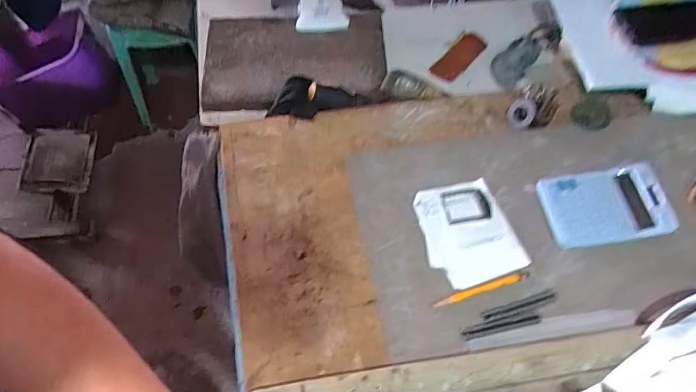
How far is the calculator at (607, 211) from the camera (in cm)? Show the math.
Edges: (545, 217), (666, 196)
Physical size across the line of sight ≈ 15.0 cm
Apparent size = √((666 - 545)² + (217 - 196)²) = 123 px
Focal length ≈ 480 px
Depth = focal length × physical size / apparent size = 480 × 15.0 / 123 = 58.5 cm
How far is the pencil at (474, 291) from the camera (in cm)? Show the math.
Edges: (434, 304), (526, 274)
Physical size across the line of sight ≈ 11.1 cm
Apparent size = √((526 - 434)² + (304 - 274)²) = 97 px
Depth = focal length × physical size / apparent size = 480 × 11.1 / 97 = 54.9 cm
